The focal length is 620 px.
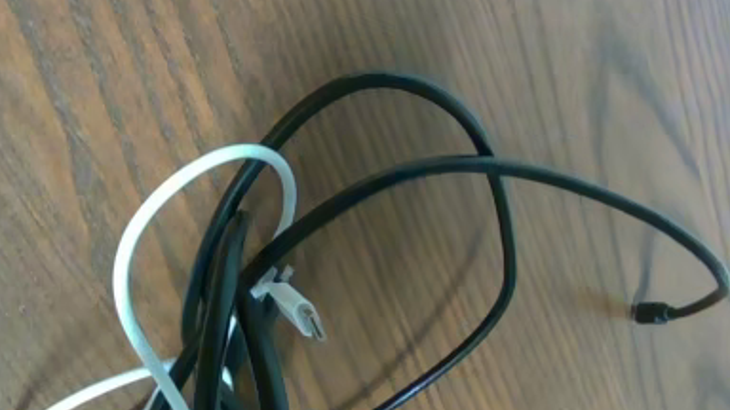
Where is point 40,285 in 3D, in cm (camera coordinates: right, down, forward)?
(-10.1, 2.5, 17.9)

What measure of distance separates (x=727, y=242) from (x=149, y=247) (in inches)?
12.69

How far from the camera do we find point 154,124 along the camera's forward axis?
19.7 cm

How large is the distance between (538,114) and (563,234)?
5.7cm

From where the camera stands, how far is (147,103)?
0.20 m

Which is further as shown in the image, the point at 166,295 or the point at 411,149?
the point at 411,149

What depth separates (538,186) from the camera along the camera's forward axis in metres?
0.29

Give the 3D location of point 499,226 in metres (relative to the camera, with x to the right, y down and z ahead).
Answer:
(0.057, 0.010, 0.279)

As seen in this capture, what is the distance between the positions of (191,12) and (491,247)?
159mm

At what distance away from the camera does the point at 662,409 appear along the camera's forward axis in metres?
0.35

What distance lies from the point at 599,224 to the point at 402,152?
12.1 cm

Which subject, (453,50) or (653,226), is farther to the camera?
(653,226)

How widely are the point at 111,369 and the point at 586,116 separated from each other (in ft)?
0.78

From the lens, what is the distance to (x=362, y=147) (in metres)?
0.24

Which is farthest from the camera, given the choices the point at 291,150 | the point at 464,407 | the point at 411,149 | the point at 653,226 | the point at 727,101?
the point at 727,101

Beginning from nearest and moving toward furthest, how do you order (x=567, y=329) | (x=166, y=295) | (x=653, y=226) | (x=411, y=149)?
(x=166, y=295) → (x=411, y=149) → (x=567, y=329) → (x=653, y=226)

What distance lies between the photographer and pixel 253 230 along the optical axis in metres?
0.22

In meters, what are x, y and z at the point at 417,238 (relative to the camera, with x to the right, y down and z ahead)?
(0.020, 0.014, 0.256)

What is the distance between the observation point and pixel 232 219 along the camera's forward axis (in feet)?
0.67

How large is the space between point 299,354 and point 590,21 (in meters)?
0.20

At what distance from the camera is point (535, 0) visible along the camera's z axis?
0.28m

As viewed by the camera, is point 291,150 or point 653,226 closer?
point 291,150

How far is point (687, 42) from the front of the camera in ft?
1.12
